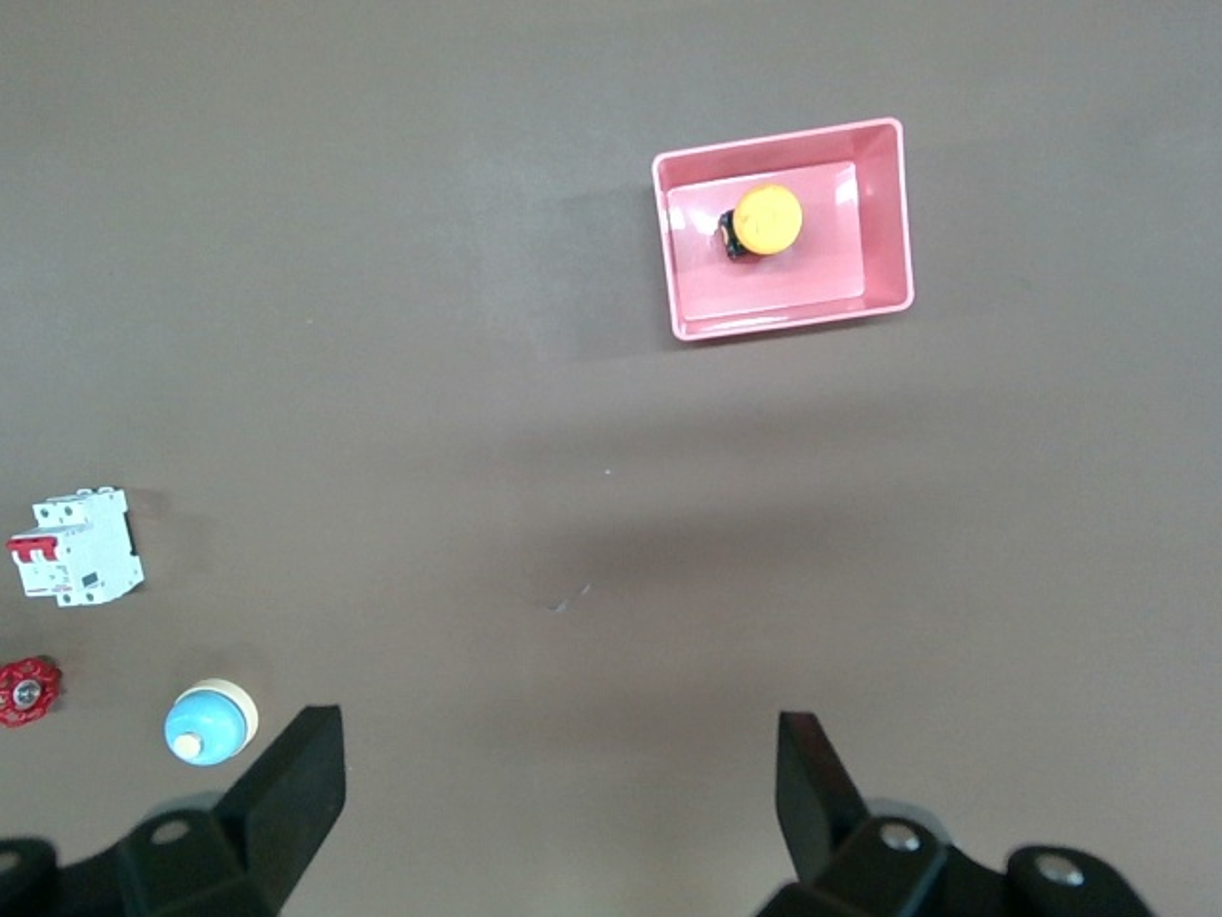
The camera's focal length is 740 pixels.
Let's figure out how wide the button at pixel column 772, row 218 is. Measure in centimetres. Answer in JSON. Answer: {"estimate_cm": 4.0}
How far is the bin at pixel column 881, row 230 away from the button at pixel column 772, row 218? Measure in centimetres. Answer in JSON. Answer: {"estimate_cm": 9.0}
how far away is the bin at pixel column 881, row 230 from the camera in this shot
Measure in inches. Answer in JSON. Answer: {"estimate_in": 18.3}
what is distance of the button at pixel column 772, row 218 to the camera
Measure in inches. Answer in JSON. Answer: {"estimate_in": 16.6}
